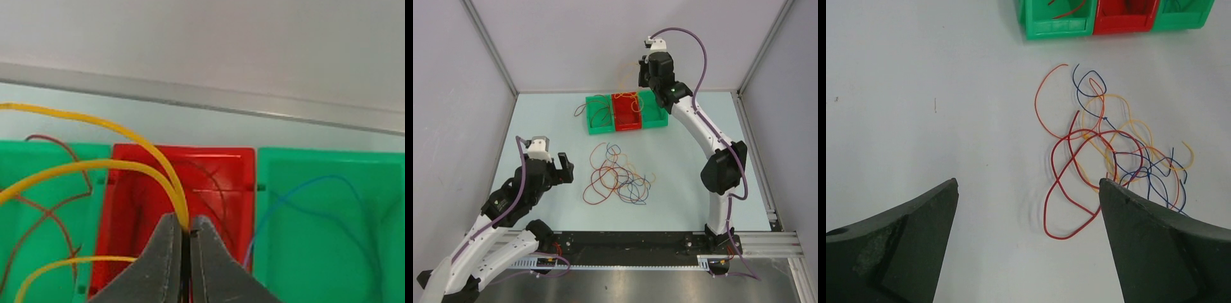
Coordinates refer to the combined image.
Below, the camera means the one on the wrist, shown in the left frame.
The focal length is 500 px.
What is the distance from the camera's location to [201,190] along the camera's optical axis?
45.7cm

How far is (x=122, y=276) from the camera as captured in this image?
9.6cm

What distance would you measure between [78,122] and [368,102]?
301 millimetres

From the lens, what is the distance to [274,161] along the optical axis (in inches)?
15.91

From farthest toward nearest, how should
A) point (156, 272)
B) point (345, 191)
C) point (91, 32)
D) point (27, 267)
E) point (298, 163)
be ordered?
point (91, 32), point (27, 267), point (345, 191), point (298, 163), point (156, 272)

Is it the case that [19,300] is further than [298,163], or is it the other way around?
[19,300]

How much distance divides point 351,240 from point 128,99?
27.6 cm

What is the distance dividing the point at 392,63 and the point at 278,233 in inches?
7.10

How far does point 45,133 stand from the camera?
534mm

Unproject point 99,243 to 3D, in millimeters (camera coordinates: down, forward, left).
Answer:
(72, 391, 81)

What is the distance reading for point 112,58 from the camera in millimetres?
536

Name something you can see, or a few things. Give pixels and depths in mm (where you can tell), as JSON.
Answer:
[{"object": "bins", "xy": [341, 156], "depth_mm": 400}, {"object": "yellow cable", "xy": [32, 108]}]

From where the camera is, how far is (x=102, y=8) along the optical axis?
0.46 metres

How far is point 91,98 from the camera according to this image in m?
0.55

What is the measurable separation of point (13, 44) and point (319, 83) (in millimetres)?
331

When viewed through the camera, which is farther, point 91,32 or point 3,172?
point 91,32

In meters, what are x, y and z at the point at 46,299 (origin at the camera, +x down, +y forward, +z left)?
(0.136, 0.451, 0.142)

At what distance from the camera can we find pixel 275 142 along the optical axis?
1.645 feet
